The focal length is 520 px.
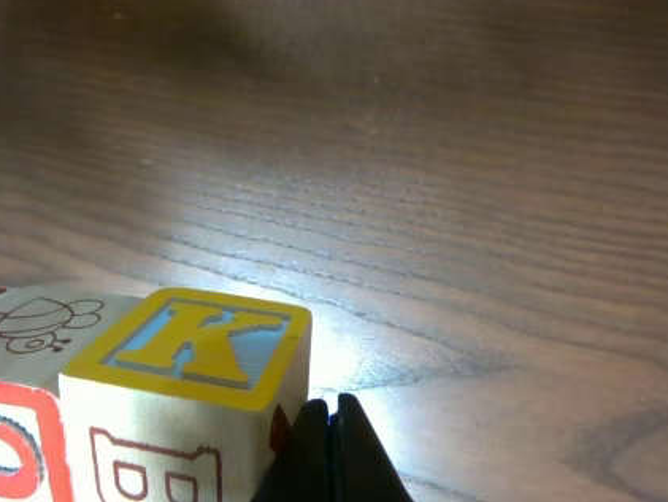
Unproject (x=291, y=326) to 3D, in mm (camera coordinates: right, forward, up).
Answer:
(-8, 95, -14)

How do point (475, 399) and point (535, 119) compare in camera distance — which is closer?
point (535, 119)

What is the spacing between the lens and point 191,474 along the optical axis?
0.07 meters

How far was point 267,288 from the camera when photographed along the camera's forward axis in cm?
21.9

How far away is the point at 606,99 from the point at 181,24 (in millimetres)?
165

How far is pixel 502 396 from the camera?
215mm

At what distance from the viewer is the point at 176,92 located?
8.21 inches

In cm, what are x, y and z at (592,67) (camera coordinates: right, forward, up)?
(9.4, 18.9, 6.7)

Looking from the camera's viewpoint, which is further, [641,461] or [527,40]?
[641,461]

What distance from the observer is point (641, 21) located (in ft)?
0.60

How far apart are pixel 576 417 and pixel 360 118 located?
150 mm

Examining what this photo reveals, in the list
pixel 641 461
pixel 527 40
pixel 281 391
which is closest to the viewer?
pixel 281 391

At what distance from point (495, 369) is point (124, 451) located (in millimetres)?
169

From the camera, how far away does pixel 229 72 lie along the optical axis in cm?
20.5

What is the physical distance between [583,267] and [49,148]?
22.7 cm

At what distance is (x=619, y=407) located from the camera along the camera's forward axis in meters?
0.21

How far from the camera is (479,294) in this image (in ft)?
0.68

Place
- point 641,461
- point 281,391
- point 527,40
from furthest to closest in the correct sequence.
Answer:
point 641,461 → point 527,40 → point 281,391

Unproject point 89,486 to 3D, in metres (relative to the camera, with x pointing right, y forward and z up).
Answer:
(-0.039, 0.080, -0.037)

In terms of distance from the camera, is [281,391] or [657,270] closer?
[281,391]

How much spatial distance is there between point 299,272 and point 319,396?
56mm

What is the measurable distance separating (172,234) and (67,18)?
0.10m

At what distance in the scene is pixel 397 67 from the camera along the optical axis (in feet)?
0.65
